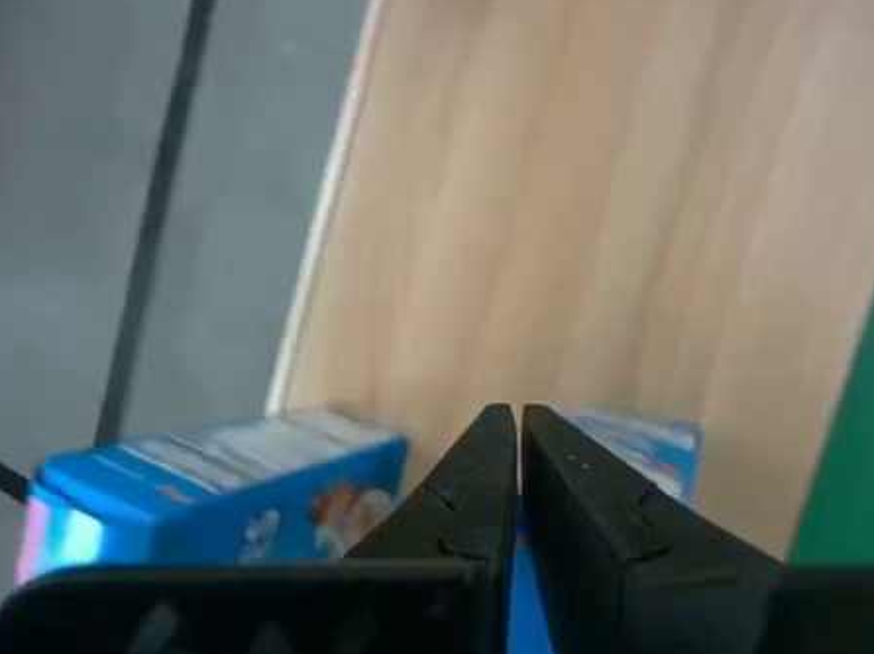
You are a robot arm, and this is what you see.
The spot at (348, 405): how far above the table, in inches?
It's 0.0 inches up.

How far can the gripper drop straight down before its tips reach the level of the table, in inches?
The tips are 4.6 inches up.

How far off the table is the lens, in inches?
It's 8.7 inches up.

